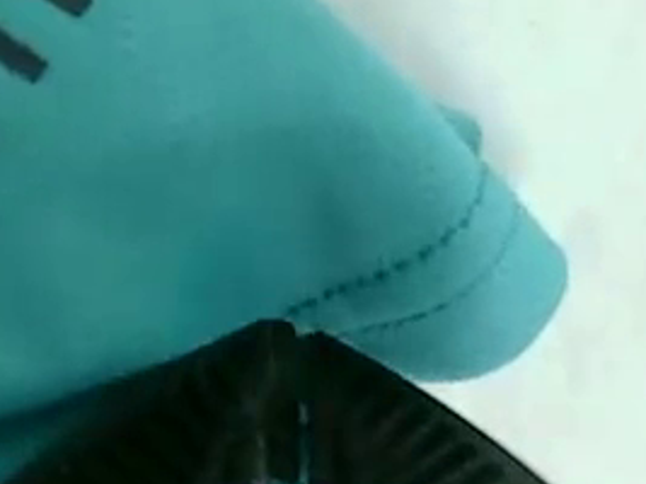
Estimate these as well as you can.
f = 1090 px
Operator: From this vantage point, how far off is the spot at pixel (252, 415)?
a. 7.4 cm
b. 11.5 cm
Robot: b
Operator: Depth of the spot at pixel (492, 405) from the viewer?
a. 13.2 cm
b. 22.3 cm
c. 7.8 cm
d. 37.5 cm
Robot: a
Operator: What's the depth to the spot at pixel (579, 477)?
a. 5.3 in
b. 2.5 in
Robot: a
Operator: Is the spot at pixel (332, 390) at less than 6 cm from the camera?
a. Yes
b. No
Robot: b
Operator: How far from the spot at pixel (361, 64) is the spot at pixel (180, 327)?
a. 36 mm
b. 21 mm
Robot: a
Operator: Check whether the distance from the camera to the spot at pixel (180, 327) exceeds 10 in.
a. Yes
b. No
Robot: b
